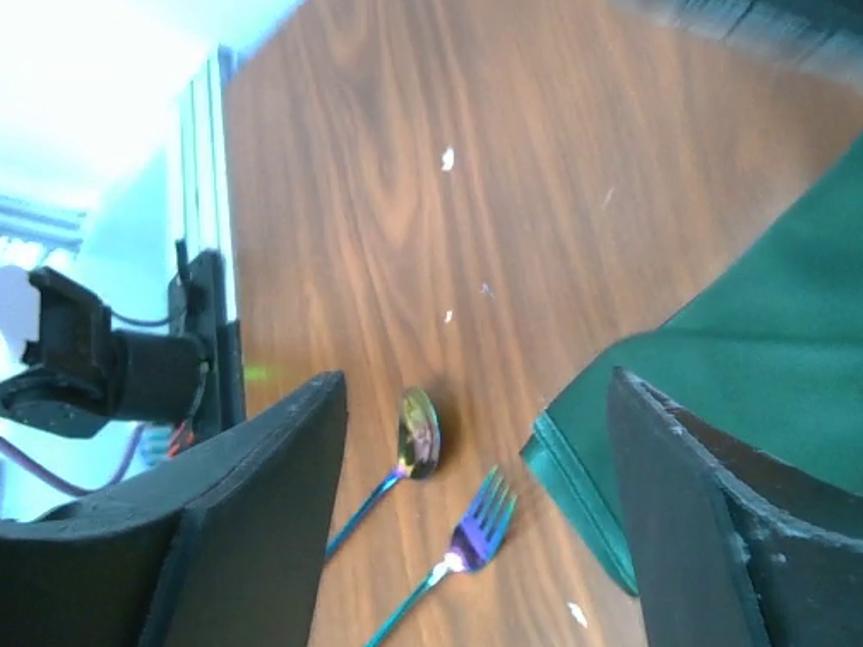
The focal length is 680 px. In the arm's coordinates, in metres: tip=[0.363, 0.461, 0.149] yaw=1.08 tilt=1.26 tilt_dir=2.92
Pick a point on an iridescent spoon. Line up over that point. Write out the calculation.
Iridescent spoon: pixel (420, 430)
Where the gripper would land: (708, 430)
Error right in the image ≈ -0.137 m
Error up in the image ≈ 0.007 m
Image right, in the arm's axes = (cos(yaw), sin(yaw)) = (cos(1.08), sin(1.08)) = (0.471, 0.882)
Image up, in the arm's axes = (-sin(yaw), cos(yaw)) = (-0.882, 0.471)
Move = error right * image right + error up * image up = -0.137 * (0.471, 0.882) + 0.007 * (-0.882, 0.471) = (-0.071, -0.118) m
New position = tip + move = (0.363, 0.461) + (-0.071, -0.118) = (0.292, 0.343) m
Distance to move = sqrt((-0.071)^2 + (-0.118)^2) = 0.138 m
Lined up already (within 0.02 m)? 0.138 >= 0.02, so no
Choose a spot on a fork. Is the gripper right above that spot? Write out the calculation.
Fork: pixel (480, 531)
Where the gripper would land: (708, 430)
Error right in the image ≈ -0.109 m
Error up in the image ≈ -0.038 m
Image right, in the arm's axes = (cos(yaw), sin(yaw)) = (cos(1.08), sin(1.08)) = (0.471, 0.882)
Image up, in the arm's axes = (-sin(yaw), cos(yaw)) = (-0.882, 0.471)
Move = error right * image right + error up * image up = -0.109 * (0.471, 0.882) + (-0.038) * (-0.882, 0.471) = (-0.018, -0.114) m
New position = tip + move = (0.363, 0.461) + (-0.018, -0.114) = (0.345, 0.347) m
Distance to move = sqrt((-0.018)^2 + (-0.114)^2) = 0.115 m
Lined up (within 0.02 m)? 0.115 >= 0.02, so no
